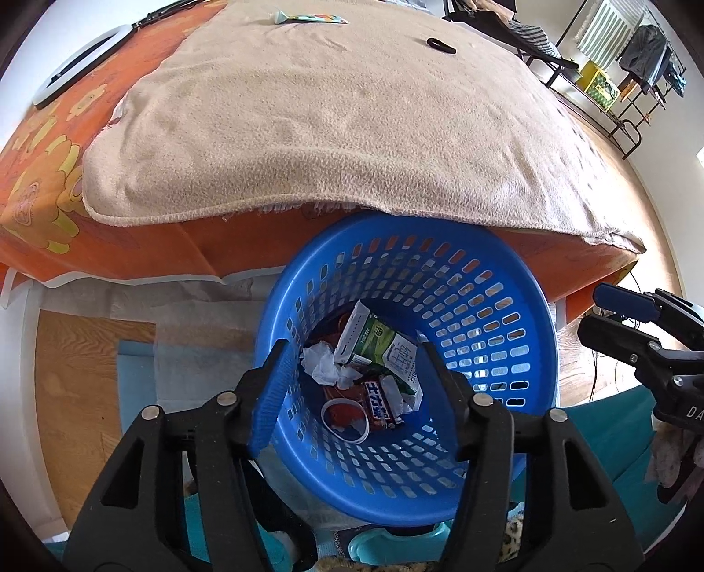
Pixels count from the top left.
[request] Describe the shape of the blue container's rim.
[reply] The rim is round.
[request] How much distance separates the camera from the brown chocolate bar wrapper at 380,405, in mm? No need to be exact.
[reply] Around 307 mm.
[request] What distance is there between the spot at 184,246 and the brown chocolate bar wrapper at 380,405, in mm? No need to be exact.
[reply] Around 276 mm.
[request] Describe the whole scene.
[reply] A blue plastic basket holding discarded packaging and crumpled white material sits in front of a surface covered with a beige cloth over an orange floral one. Black gripper parts with blue pads reach in from the bottom and right edges. Clothes hang on a rack in the background at the upper right.
[request] camera to point 205,251 distance pls
Use mm. No need to be exact.
[reply] Around 209 mm.
[request] By what amount is point 388,364 deeper than the beige blanket at 334,132, in mm? No need to be exact.
[reply] Around 177 mm.
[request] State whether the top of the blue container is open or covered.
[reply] Open, with no lid
